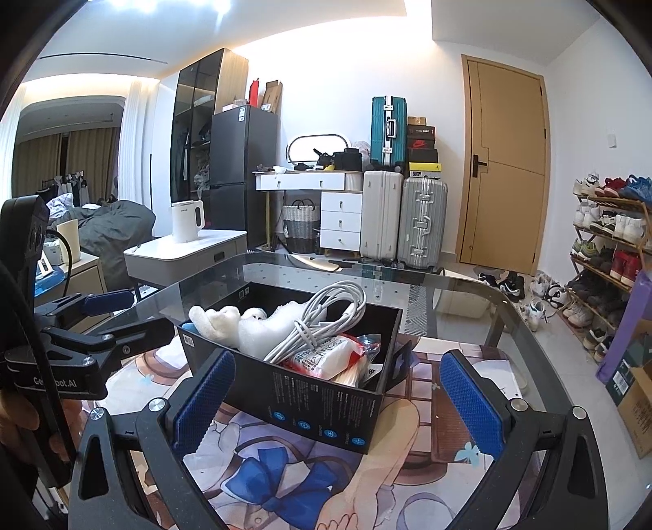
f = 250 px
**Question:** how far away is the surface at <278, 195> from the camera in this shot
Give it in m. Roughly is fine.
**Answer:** 2.40m

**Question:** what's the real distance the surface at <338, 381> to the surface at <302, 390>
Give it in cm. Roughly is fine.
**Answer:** 4cm

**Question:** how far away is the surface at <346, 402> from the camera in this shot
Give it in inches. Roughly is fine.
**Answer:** 6in

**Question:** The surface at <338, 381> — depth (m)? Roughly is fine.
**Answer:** 0.19m

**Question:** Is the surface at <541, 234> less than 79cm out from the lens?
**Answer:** no

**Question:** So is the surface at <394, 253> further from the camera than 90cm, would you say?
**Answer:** yes

